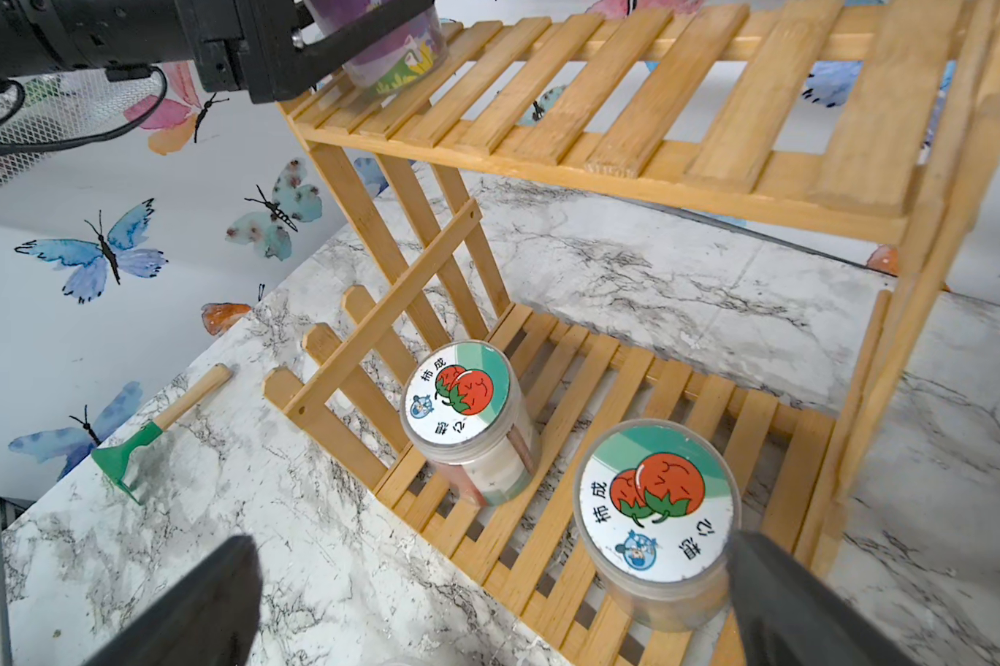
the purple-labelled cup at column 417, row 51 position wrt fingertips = Left by 3 cm, up by 8 cm and forward by 20 cm
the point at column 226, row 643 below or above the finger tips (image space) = Below
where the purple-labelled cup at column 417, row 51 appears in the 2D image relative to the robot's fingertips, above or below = Above
